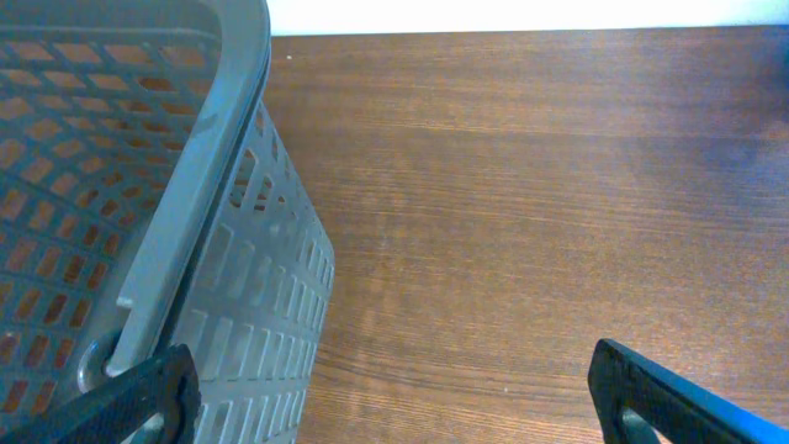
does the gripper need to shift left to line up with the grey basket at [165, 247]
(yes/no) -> Yes.
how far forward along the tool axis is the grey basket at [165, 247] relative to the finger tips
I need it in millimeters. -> 33 mm.
